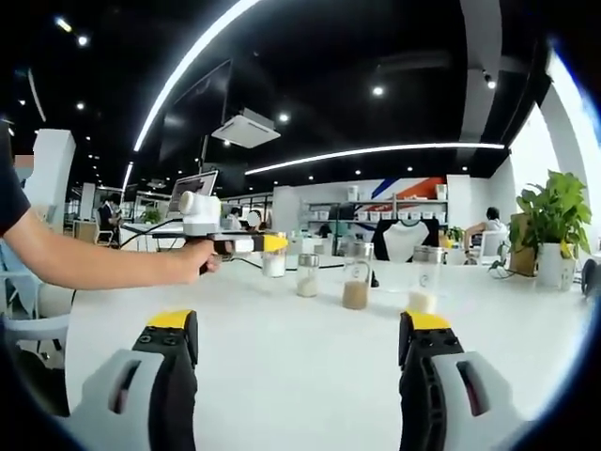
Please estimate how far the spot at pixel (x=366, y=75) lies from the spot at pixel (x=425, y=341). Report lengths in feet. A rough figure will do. 10 feet
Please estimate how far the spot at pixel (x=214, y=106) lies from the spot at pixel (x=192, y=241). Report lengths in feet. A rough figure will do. 2 feet
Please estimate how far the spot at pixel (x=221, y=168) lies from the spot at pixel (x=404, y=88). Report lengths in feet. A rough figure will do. 9 feet
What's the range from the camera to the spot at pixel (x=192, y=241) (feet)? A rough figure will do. 1 foot
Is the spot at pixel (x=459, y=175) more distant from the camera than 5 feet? yes
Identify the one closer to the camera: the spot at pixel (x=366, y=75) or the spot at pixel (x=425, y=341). the spot at pixel (x=425, y=341)
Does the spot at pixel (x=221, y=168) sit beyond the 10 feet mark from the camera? no
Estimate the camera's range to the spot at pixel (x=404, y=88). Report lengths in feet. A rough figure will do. 7 feet
